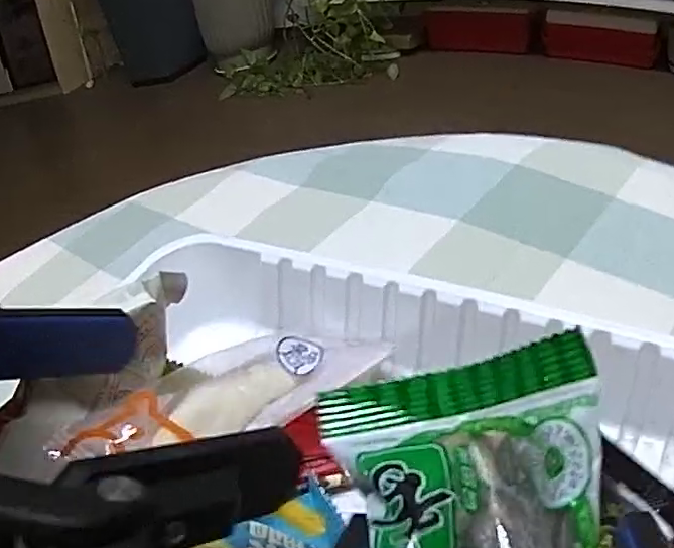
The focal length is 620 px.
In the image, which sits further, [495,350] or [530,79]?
[530,79]

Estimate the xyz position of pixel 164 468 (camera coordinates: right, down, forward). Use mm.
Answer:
(-31, 32, 102)

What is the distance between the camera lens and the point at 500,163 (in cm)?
31.7

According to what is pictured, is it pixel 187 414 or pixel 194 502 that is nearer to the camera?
pixel 194 502

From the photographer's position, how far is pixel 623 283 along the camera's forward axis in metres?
0.230

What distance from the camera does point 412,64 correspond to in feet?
6.045

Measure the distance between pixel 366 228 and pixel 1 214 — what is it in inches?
72.30

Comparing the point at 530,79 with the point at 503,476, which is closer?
the point at 503,476

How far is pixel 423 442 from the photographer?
111mm

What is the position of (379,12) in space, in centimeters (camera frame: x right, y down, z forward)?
(8.9, -80.1, 178.0)

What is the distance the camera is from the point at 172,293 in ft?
0.637

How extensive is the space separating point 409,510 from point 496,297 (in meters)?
0.103

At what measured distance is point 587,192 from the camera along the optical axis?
282 mm

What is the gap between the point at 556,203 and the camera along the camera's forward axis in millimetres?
279

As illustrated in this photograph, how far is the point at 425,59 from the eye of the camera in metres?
1.858

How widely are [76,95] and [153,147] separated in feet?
3.699

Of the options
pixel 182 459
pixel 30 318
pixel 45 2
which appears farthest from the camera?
pixel 45 2

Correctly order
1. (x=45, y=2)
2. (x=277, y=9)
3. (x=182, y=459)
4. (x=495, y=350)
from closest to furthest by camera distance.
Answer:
(x=182, y=459) < (x=495, y=350) < (x=277, y=9) < (x=45, y=2)

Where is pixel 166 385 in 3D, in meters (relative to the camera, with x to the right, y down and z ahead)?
(-0.050, 0.030, 0.171)

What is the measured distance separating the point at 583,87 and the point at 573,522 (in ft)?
5.419

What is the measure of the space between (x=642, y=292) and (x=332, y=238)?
5.66 inches

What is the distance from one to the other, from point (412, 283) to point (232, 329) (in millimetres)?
86

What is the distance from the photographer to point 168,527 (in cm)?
9.3
